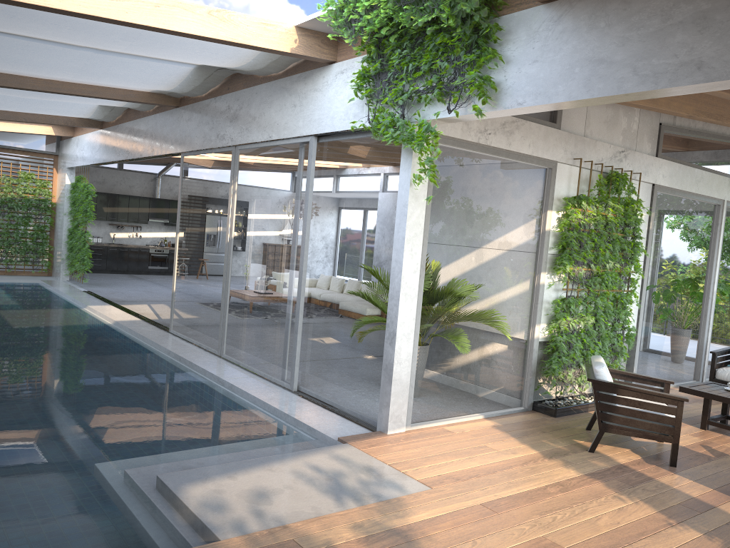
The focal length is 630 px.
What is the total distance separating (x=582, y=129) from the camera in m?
6.86

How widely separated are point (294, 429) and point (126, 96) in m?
5.98

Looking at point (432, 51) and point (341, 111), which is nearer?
point (432, 51)

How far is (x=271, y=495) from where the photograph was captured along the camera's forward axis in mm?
4082

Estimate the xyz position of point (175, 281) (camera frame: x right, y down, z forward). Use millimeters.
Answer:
(-2878, 113, 9576)

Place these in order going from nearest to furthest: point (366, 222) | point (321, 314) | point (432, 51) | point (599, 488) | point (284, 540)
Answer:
point (284, 540), point (599, 488), point (432, 51), point (366, 222), point (321, 314)

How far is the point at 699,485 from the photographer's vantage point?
4926 mm

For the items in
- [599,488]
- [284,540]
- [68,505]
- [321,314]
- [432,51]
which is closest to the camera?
[284,540]

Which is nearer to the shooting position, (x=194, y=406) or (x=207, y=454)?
(x=207, y=454)

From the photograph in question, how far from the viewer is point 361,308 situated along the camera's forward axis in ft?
19.8

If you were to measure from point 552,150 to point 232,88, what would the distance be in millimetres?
4201

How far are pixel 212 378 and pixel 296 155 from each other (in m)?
2.74

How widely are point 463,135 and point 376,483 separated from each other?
312 centimetres

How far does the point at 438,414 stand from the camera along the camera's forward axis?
5974 mm

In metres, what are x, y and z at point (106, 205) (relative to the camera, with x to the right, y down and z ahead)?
(-7.40, -1.95, 18.10)

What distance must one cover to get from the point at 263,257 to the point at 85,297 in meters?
7.06

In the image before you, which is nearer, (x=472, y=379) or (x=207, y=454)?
(x=207, y=454)

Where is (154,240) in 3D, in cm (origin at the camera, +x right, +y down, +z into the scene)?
(-646, -102, 1940)

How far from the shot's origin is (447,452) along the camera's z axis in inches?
205

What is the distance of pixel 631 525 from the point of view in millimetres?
4084

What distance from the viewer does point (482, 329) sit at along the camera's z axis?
6.23 metres

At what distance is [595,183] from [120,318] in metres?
7.77

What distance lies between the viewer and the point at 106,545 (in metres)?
3.45
